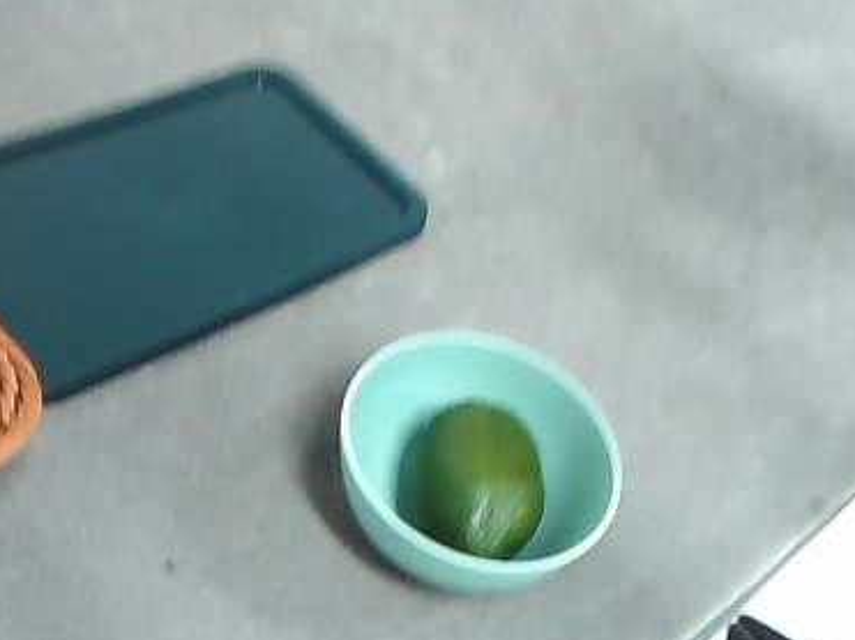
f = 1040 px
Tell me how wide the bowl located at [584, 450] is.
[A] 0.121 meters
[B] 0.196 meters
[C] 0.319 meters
A
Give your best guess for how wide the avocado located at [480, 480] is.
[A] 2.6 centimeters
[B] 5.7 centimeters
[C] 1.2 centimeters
B
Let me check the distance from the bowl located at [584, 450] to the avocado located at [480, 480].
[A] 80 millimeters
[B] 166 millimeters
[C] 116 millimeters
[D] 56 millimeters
D
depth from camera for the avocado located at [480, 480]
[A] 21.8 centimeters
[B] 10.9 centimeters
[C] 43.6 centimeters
C
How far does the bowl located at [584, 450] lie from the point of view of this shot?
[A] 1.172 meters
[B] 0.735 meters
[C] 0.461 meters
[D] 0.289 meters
C
